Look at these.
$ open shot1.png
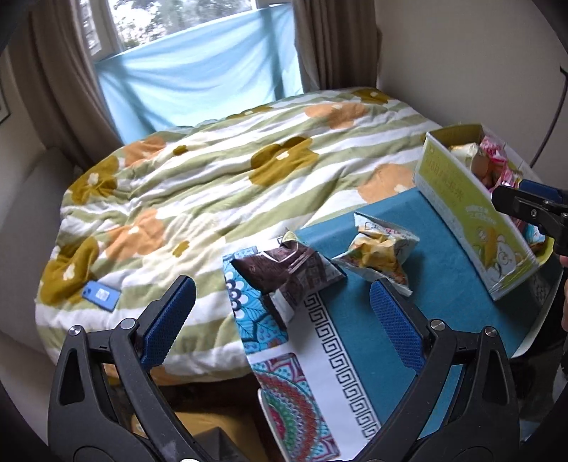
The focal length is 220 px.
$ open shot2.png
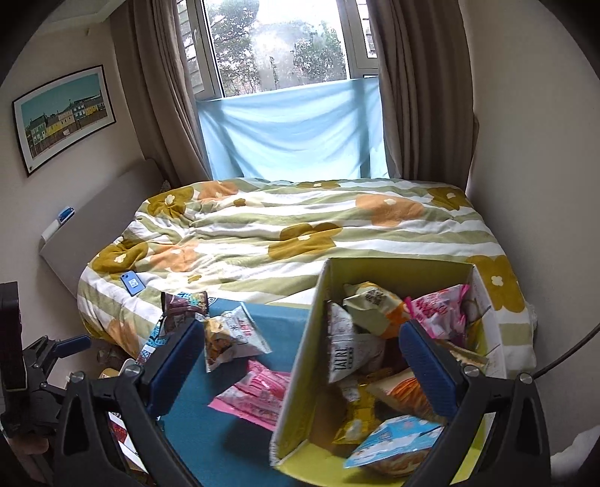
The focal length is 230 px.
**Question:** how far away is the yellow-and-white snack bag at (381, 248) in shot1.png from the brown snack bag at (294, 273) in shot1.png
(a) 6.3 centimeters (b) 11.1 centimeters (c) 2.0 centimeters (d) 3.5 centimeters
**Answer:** (b) 11.1 centimeters

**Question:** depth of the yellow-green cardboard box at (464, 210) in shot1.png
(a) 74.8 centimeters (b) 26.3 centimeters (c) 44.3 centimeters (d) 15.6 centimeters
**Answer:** (b) 26.3 centimeters

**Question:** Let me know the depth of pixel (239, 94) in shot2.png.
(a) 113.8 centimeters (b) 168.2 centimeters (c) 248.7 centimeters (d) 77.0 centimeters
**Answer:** (a) 113.8 centimeters

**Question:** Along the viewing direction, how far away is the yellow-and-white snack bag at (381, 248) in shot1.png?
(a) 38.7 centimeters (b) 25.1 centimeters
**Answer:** (b) 25.1 centimeters

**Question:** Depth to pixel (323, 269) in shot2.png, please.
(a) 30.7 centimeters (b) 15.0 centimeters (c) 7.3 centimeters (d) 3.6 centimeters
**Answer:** (a) 30.7 centimeters

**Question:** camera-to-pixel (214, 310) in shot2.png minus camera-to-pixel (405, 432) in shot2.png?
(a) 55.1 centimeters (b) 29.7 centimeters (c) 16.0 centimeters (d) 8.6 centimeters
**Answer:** (b) 29.7 centimeters

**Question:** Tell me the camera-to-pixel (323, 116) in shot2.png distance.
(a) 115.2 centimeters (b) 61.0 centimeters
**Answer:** (a) 115.2 centimeters

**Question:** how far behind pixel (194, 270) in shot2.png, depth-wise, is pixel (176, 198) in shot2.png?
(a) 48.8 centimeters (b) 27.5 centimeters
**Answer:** (b) 27.5 centimeters

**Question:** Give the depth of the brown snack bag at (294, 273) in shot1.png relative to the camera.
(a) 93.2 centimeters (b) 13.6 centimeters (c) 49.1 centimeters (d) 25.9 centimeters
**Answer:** (d) 25.9 centimeters

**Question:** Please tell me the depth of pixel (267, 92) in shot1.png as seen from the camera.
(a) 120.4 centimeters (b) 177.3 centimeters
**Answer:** (a) 120.4 centimeters

